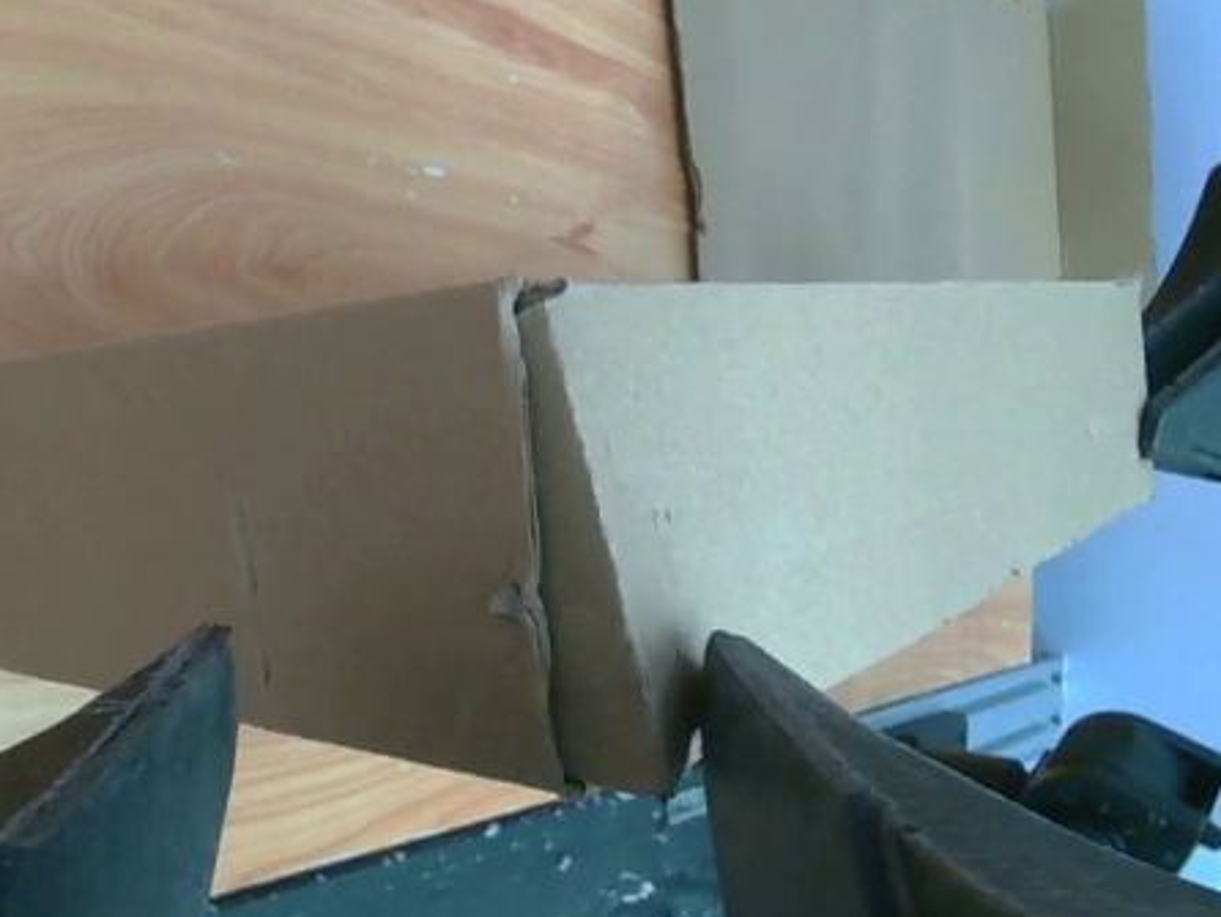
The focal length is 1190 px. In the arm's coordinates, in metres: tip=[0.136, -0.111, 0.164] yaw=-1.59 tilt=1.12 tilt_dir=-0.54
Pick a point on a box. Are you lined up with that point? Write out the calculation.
Box: pixel (474, 488)
Going straight down, the gripper lands at: (464, 644)
Gap right in the image ≈ -0.006 m
Gap up in the image ≈ 0.020 m
Image right, in the arm's axes = (cos(yaw), sin(yaw)) = (cos(-1.59), sin(-1.59)) = (-0.019, -1.000)
Image up, in the arm's axes = (-sin(yaw), cos(yaw)) = (1.000, -0.019)
Move = gap right × image right + gap up × image up = -0.006 × (-0.019, -1.000) + 0.020 × (1.000, -0.019) = (0.020, 0.006) m
New position = tip + move = (0.136, -0.111) + (0.020, 0.006) = (0.156, -0.105) m
Distance to move = √(0.020² + 0.006²) = 0.021 m
Lined up (within 0.02 m)? 0.021 ≥ 0.02, so no
